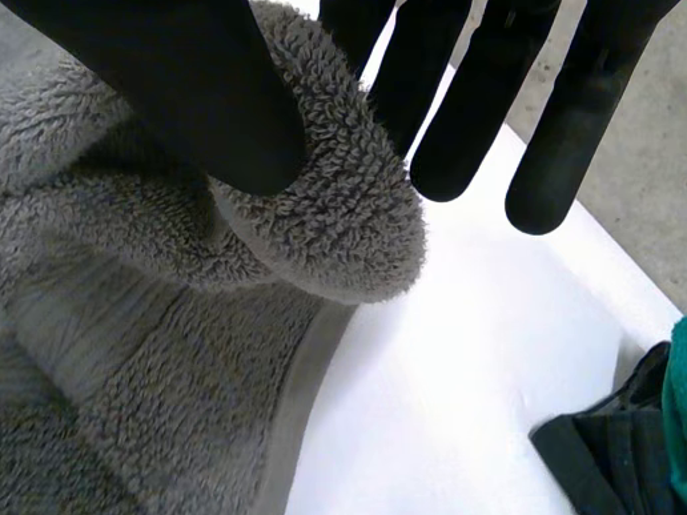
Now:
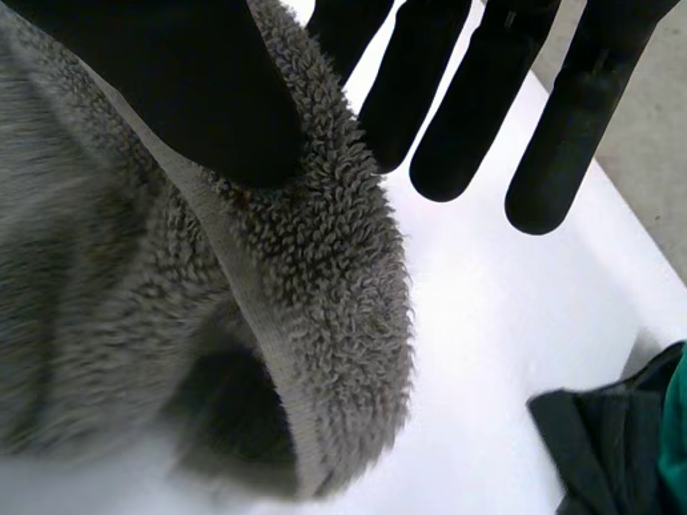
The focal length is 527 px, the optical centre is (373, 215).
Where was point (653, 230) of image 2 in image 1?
[614, 233]
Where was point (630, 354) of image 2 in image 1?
[617, 363]
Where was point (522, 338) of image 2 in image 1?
[512, 367]
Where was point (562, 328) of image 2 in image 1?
[549, 348]
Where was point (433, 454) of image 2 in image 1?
[444, 514]
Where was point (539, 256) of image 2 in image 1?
[514, 278]
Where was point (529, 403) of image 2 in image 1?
[531, 435]
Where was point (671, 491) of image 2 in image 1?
out of view
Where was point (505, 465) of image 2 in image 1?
[518, 509]
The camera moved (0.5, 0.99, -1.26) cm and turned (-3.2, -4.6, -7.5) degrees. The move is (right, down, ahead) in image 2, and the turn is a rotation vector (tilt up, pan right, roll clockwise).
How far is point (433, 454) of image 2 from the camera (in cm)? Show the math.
In image 1: (444, 514)
Lens distortion: small
Without the rotation = (444, 514) rotated by (3.2, 4.6, 7.5) degrees = (447, 489)
Parallax in y = 489 - 454 = 35 px
Pixels from centre = 489 - 215 = 274 px
Depth = (focal length * move down - pixels from centre * move ahead) / parallax = (527 * 0.99 - 274 * (-1.26)) / 35 = (521.73 - (-345.24)) / 35 = 866.97 / 35 = 24.8 cm
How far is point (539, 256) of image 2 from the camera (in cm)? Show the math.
In image 1: (514, 278)
Lens distortion: small
Without the rotation = (514, 278) rotated by (3.2, 4.6, 7.5) degrees = (552, 271)
Parallax in y = 271 - 256 = 15 px
Pixels from centre = 271 - 215 = 56 px
Depth = (focal length * move down - pixels from centre * move ahead) / parallax = (527 * 0.99 - 56 * (-1.26)) / 15 = (521.73 - (-70.56)) / 15 = 592.29 / 15 = 39.5 cm
